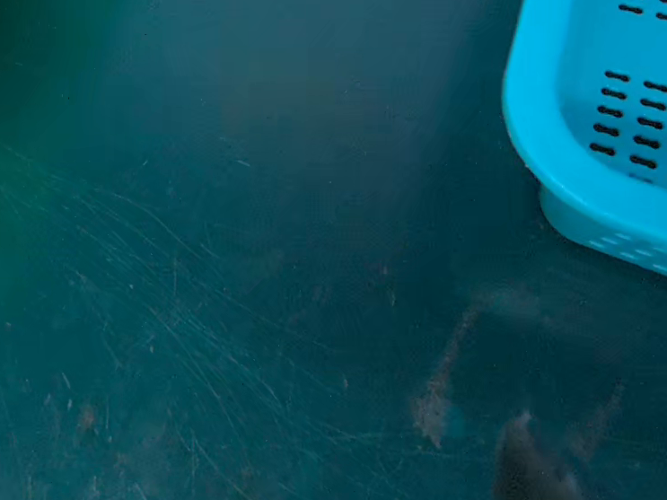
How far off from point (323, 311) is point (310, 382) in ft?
0.09

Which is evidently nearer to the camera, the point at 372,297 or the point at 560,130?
the point at 560,130

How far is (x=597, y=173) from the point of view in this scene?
172 mm

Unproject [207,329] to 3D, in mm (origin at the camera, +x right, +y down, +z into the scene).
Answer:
(-54, 31, 260)

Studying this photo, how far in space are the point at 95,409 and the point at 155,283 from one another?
5.4 cm

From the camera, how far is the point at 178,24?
29.9 centimetres

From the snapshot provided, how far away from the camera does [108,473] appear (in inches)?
9.59

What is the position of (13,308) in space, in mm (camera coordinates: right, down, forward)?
(-143, 26, 257)

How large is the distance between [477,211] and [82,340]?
17.7 cm

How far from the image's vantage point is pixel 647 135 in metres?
0.29

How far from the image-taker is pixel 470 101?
11.51 inches

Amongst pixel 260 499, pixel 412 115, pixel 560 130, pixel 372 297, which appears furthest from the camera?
pixel 412 115

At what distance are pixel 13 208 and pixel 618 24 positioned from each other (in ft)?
0.97

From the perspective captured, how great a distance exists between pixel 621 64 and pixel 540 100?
0.468ft

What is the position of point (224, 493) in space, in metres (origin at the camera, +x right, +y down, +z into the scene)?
(-0.043, 0.084, 0.245)

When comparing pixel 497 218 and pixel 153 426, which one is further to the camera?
pixel 497 218

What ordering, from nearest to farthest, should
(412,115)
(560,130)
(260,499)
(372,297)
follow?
1. (560,130)
2. (260,499)
3. (372,297)
4. (412,115)

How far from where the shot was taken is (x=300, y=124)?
0.29m

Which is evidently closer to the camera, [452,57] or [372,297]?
[372,297]

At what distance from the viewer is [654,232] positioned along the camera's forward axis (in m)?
0.17

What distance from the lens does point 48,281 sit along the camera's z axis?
261 millimetres

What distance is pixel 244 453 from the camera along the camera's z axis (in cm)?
24.9

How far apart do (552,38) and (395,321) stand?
0.12 metres
